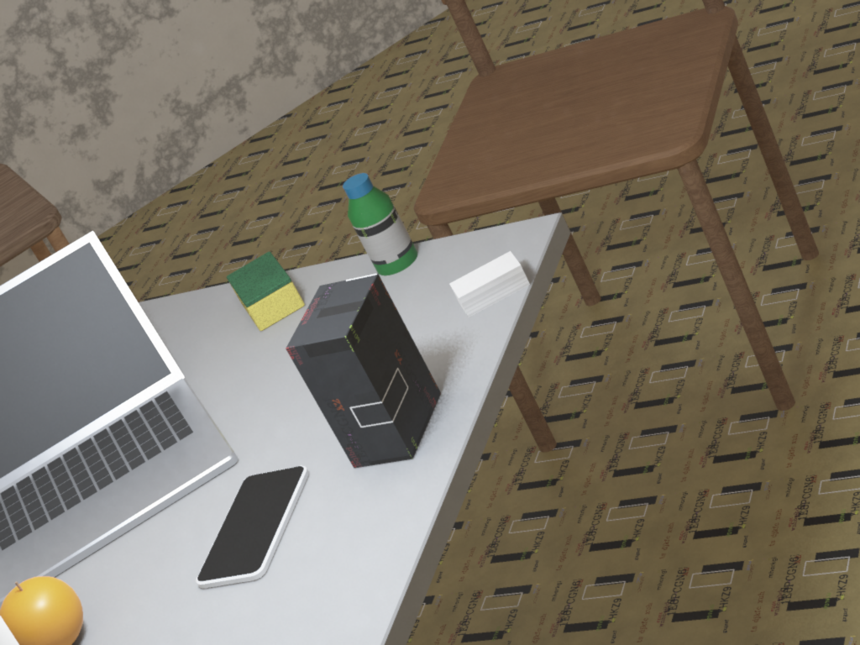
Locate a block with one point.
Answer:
(490, 284)

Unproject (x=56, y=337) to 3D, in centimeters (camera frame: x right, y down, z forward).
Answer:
(-40.4, 1.6, 203.2)

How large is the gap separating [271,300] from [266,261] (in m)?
0.071

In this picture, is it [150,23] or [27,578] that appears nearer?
[27,578]

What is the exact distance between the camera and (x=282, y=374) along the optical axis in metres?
1.973

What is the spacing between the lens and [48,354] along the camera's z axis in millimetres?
2028

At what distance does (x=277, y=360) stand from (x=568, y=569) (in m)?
0.781

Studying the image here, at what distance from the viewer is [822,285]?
292.9 centimetres

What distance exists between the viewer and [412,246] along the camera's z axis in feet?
6.742

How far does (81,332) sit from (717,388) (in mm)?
1137

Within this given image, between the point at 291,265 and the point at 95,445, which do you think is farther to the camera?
the point at 291,265

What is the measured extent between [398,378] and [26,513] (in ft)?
1.503

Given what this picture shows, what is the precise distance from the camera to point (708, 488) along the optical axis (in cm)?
264.3

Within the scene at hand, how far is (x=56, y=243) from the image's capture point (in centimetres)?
326.9

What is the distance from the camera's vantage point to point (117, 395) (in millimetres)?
2027

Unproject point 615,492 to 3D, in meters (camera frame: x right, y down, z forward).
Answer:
(0.269, 0.247, 2.725)

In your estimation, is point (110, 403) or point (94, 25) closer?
point (110, 403)

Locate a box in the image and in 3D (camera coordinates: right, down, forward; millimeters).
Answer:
(364, 371), at (-58, 44, 1687)

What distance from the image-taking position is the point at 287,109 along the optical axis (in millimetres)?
4440
